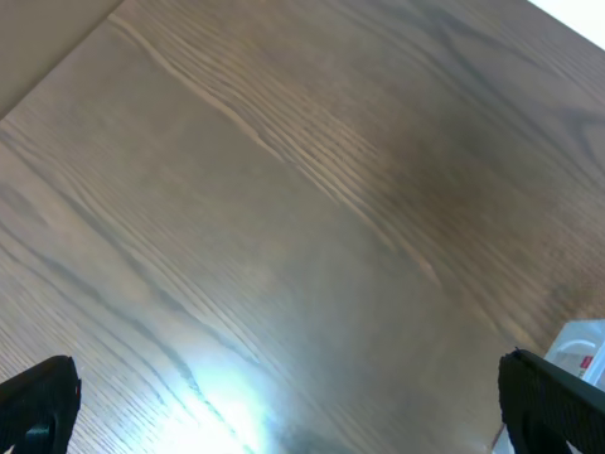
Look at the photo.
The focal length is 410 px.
Prompt: Find the distance between pixel 371,28 and the camera. (in millimetres) A rough figure will do. Say it as you would aloud.
Response: Four hundred ninety-nine millimetres.

Prompt: Tell me the distance from the camera to pixel 363,159. (in millimetres) A rough figure will do. Say it as you would aloud.
Response: Four hundred sixty-five millimetres.

Prompt: Say how far pixel 279,296 is from pixel 371,28. (in millimetres) A rough figure will do. Say it as you would aloud.
Response: Three hundred forty-one millimetres.

